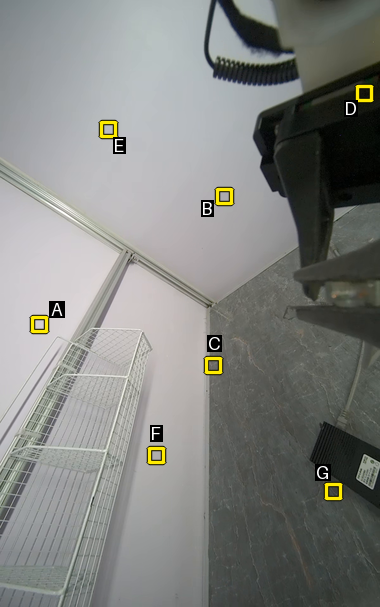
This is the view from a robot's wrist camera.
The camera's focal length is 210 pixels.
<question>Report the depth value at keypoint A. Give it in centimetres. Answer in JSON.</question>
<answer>{"result_cm": 49}</answer>
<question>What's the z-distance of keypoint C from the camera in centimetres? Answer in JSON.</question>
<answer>{"result_cm": 70}</answer>
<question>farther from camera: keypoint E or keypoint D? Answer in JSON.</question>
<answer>{"result": "keypoint E"}</answer>
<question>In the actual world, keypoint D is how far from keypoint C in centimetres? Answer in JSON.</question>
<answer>{"result_cm": 68}</answer>
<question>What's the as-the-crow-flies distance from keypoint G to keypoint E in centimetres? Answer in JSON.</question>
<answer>{"result_cm": 93}</answer>
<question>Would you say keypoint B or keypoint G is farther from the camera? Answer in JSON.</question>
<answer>{"result": "keypoint B"}</answer>
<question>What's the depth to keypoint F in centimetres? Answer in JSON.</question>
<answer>{"result_cm": 49}</answer>
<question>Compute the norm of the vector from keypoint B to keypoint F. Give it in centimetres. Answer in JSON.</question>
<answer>{"result_cm": 75}</answer>
